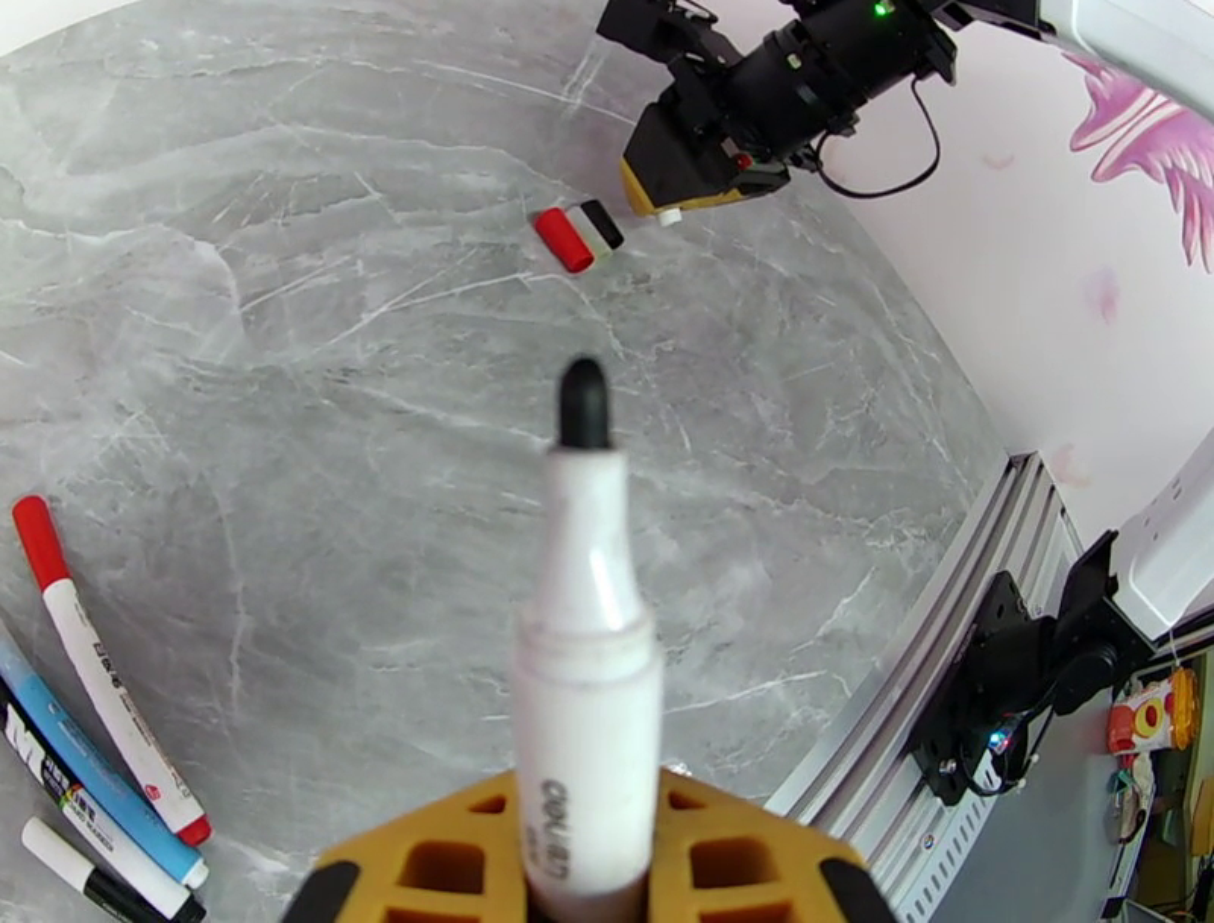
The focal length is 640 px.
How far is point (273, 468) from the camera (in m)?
0.234
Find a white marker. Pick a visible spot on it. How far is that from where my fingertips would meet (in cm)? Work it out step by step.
Where the fingertips would meet: at (610, 791), depth ≈ 9.0 cm
White marker: at (588, 655), depth ≈ 5.3 cm
Ahead = object depth − fingertip depth = 5.3 − 9.0 = -3.7 cm
Right of the fingertips ≈ -0.3 cm
Down from the fingertips ≈ -3.3 cm
Straight-line distance = √(ahead² + right² + down²) = √((-3.7)² + (-0.3)² + (-3.3)²) = 5.0 cm
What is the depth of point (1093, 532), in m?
0.541
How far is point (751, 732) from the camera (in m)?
0.285
